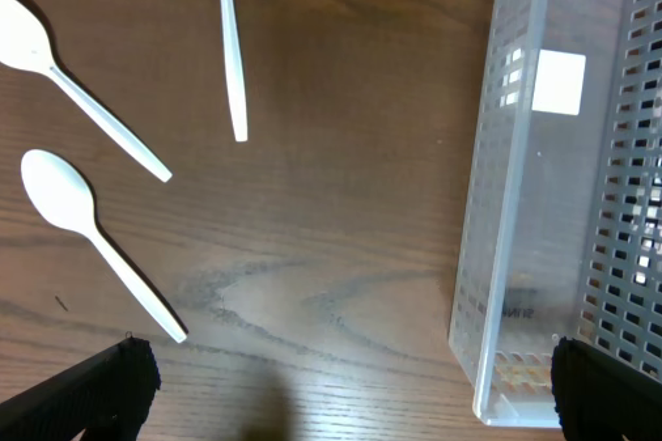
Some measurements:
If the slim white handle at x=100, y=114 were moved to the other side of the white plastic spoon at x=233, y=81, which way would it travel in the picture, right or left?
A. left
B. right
B

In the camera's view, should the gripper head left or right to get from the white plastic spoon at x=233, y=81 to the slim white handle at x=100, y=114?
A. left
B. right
A

